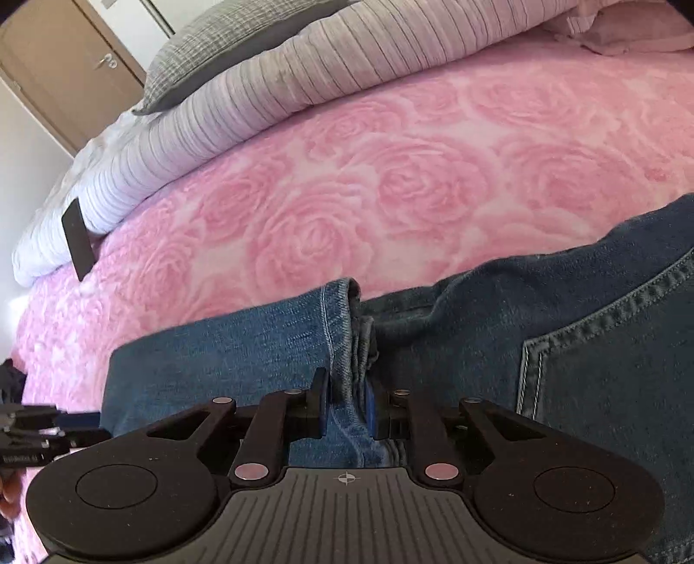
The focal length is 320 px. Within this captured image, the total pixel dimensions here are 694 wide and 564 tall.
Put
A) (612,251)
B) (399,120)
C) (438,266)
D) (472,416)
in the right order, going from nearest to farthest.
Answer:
(472,416) → (612,251) → (438,266) → (399,120)

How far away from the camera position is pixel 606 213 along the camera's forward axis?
0.169 metres

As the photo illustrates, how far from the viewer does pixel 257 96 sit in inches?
14.54

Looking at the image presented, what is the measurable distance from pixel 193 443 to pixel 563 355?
0.438ft

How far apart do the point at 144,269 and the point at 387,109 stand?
1.192ft

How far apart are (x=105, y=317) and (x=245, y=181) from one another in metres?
0.273

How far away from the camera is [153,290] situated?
34.5 centimetres

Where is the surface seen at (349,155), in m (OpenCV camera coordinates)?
(0.012, -0.152, 0.305)

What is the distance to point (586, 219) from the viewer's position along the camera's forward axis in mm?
175

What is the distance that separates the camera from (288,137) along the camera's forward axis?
1.236ft

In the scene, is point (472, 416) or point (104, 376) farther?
point (104, 376)

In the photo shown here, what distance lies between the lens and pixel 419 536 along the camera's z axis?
41mm

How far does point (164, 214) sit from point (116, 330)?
186 mm

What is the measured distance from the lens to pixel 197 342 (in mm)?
209

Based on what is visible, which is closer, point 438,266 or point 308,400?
point 308,400

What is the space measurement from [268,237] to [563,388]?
0.262 metres

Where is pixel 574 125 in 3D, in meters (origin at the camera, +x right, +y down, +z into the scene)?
(0.224, -0.172, 0.212)

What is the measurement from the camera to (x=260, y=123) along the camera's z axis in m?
0.403

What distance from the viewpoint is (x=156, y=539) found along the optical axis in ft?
0.120

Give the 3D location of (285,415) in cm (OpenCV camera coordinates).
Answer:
(-1.4, 3.0, 8.6)

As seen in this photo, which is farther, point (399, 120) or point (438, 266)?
point (399, 120)

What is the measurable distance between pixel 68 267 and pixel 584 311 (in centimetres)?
89.3

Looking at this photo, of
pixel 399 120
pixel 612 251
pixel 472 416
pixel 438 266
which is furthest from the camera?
pixel 399 120
